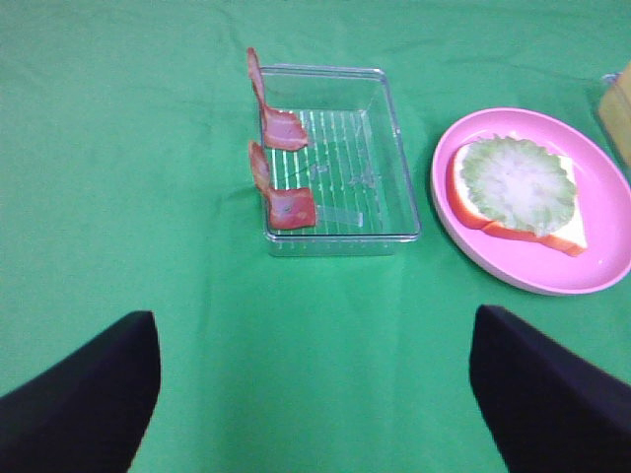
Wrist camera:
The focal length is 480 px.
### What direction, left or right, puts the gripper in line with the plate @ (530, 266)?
right

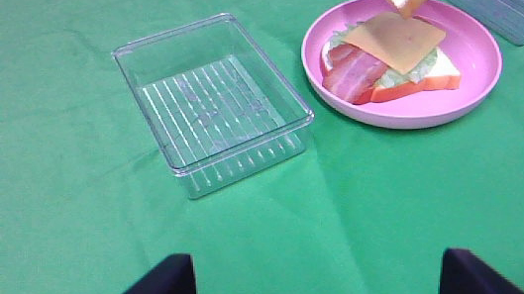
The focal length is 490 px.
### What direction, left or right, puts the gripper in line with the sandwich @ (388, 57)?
right

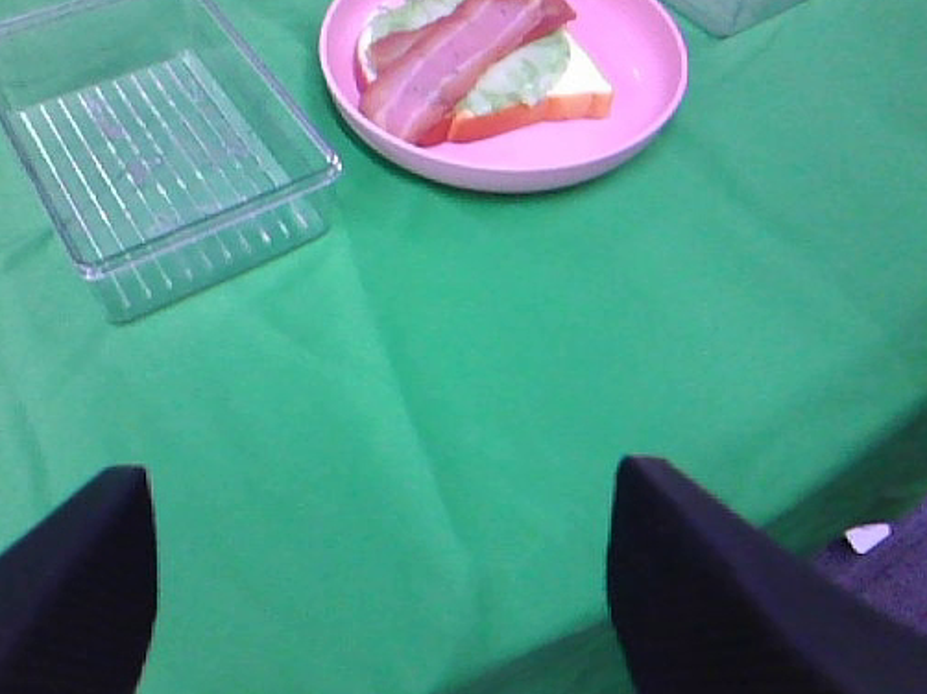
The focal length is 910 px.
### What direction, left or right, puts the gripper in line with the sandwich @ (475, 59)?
right

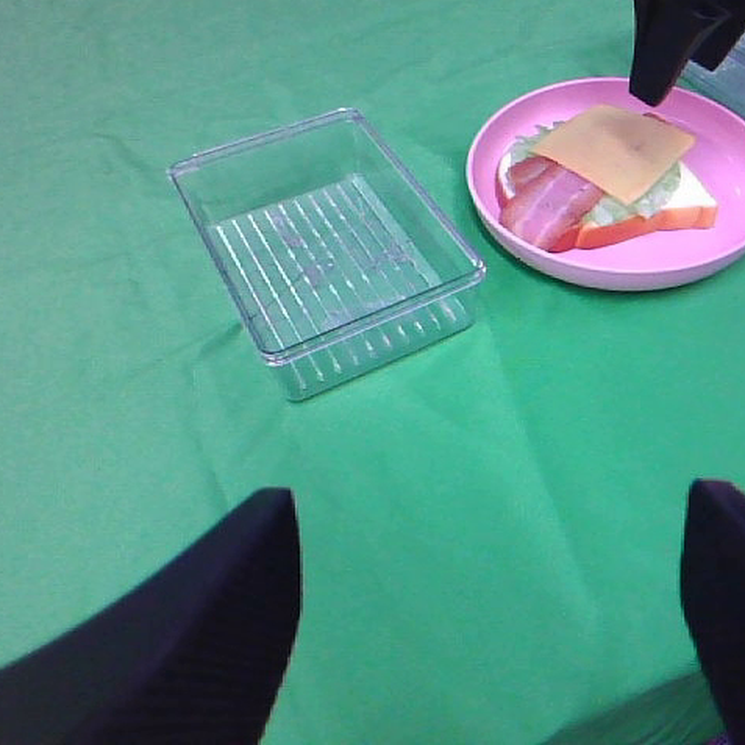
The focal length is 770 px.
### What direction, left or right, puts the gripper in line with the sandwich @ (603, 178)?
right

